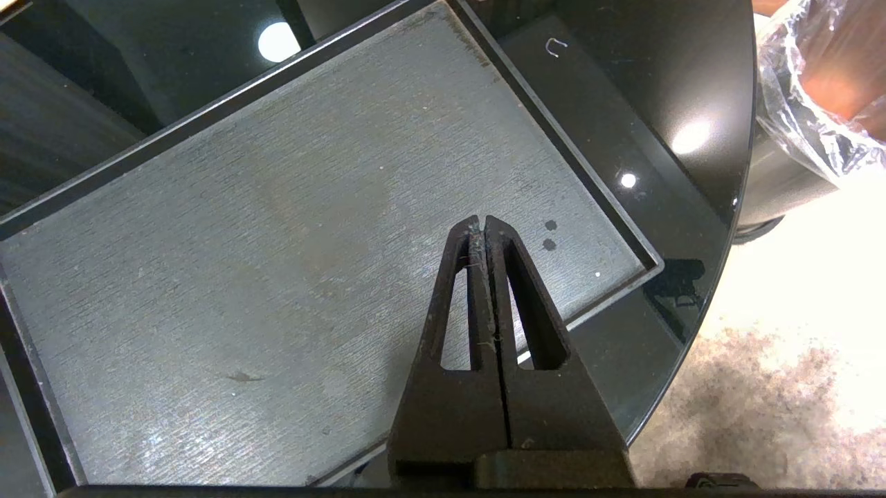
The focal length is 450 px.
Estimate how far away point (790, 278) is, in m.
0.957
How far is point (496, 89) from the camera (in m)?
0.300
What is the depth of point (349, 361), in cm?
26.6
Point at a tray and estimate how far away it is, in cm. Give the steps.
Position in the image: (219, 268)
Edges: (30, 426), (560, 131)
Apparent size = sqrt((560 - 30)^2 + (426 - 131)^2) = 607 px
True size: about 35.7 cm
Depth = focal length * true size / apparent size = 450 * 35.7 / 607 = 26.5 cm
